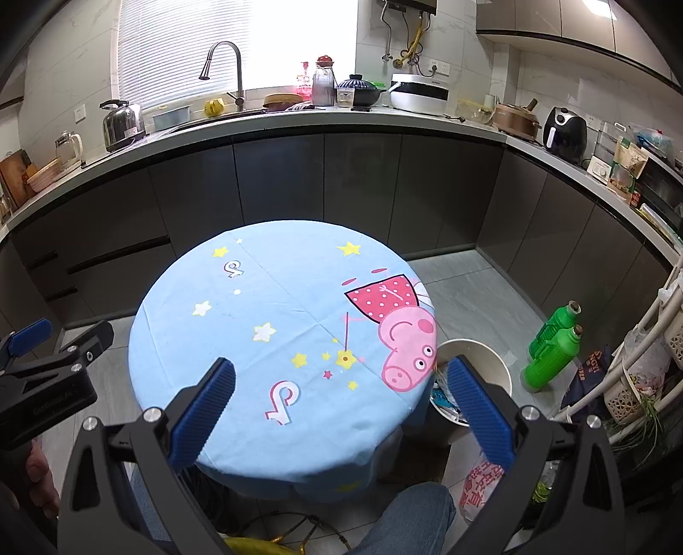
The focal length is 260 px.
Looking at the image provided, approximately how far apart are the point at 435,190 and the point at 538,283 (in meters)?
0.762

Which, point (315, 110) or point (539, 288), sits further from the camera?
point (539, 288)

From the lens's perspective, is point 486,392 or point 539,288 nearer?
point 486,392

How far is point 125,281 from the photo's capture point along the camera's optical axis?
3.039 feet

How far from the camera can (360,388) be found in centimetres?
33.1

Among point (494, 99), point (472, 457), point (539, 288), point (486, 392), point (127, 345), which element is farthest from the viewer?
point (494, 99)

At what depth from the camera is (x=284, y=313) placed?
0.426m

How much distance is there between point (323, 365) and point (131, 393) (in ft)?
3.310

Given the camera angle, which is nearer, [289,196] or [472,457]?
[472,457]

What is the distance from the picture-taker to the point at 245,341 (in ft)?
1.247

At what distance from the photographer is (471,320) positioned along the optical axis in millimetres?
1161

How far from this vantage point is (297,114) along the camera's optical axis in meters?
0.779

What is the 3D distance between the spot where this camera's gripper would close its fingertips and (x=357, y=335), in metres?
0.272

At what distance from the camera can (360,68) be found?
1125 mm

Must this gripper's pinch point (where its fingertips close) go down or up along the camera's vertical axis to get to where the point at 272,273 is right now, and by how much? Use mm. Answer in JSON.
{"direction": "up", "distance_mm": 59}

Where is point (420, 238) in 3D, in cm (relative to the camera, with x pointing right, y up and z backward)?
(42.5, 25.4, -138.7)

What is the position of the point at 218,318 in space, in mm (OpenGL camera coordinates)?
(-212, -58, -409)

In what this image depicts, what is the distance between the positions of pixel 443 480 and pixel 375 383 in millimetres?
654

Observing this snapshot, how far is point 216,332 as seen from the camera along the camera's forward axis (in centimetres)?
38.8

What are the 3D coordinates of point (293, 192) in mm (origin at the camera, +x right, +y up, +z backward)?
(-199, 365, -986)

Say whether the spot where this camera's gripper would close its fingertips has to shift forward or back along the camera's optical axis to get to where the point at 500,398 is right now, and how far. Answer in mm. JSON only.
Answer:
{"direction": "back", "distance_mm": 54}

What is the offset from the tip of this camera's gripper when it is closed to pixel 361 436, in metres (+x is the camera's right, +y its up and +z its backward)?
(0.022, -0.148, -0.151)

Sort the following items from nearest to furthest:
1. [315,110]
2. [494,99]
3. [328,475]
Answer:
[328,475] < [315,110] < [494,99]

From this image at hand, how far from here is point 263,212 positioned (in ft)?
3.270

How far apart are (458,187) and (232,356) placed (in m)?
1.313

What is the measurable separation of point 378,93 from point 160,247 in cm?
128.4

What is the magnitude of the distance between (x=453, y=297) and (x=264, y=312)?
1.102m
